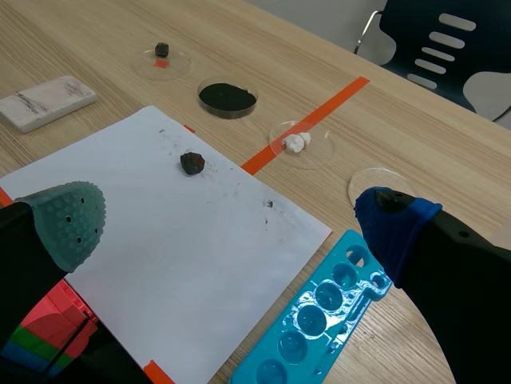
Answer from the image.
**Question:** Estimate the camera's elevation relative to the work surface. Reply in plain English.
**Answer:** The camera is 28.2 cm above the work surface.

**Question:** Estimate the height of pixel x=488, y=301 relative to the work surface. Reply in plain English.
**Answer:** Relative to the work surface, the height of pixel x=488, y=301 is 22.3 cm.

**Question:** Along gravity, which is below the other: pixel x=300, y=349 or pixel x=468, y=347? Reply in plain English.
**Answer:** The one that's lower is pixel x=300, y=349.

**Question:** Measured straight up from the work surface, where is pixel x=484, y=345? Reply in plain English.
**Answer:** Pixel x=484, y=345 is 21.6 cm above the work surface.

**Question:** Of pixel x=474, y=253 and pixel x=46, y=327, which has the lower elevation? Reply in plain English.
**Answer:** The one that's lower is pixel x=46, y=327.

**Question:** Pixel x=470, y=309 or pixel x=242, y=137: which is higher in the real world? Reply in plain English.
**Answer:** The one that's higher is pixel x=470, y=309.

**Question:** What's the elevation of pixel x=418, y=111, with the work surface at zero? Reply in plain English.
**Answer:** Measured up from the work surface, pixel x=418, y=111 is at 0.0 cm.

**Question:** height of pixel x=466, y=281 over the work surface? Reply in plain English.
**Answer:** Relative to the work surface, the height of pixel x=466, y=281 is 22.0 cm.

